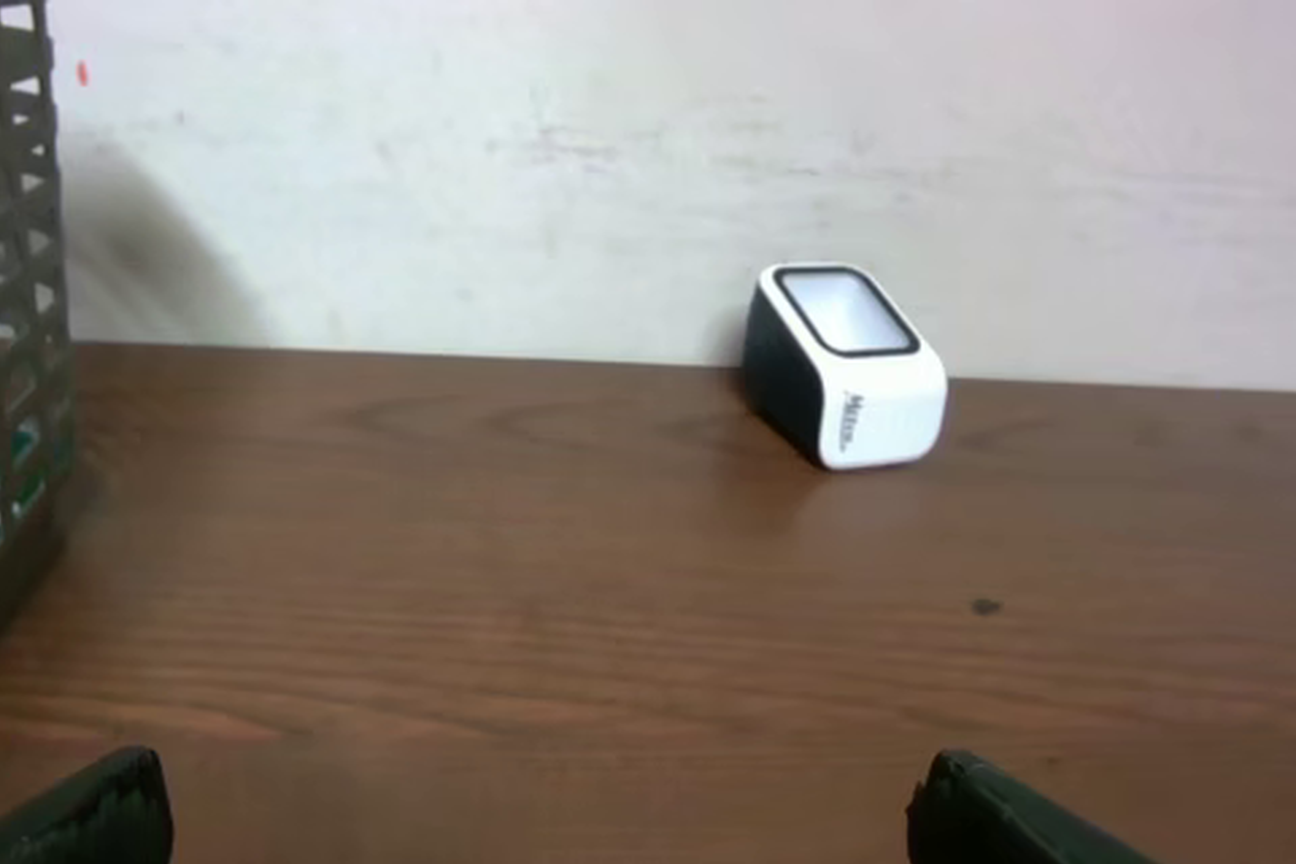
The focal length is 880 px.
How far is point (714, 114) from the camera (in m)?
0.54
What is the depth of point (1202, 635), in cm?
40.1
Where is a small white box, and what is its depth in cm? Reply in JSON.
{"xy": [843, 368], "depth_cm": 48.1}
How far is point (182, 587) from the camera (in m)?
0.37
